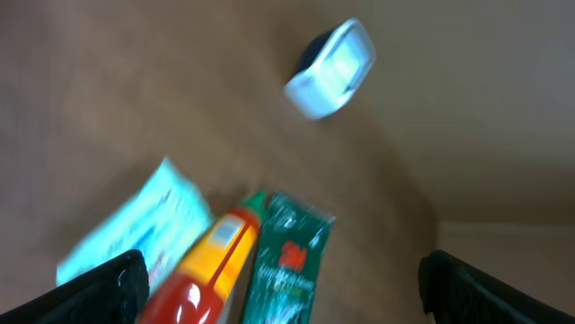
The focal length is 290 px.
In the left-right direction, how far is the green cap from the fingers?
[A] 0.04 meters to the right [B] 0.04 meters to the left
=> B
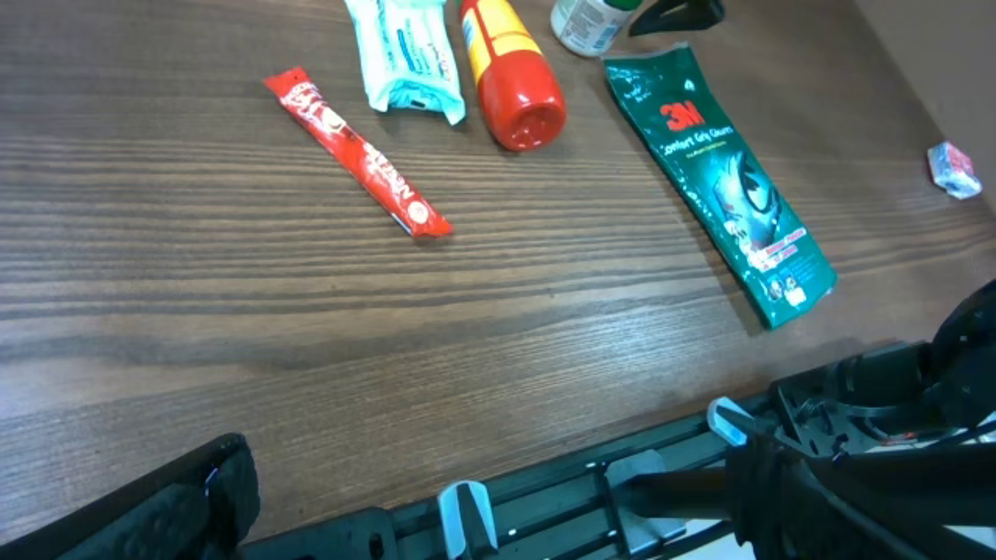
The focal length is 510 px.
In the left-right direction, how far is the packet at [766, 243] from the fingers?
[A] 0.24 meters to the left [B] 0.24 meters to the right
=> B
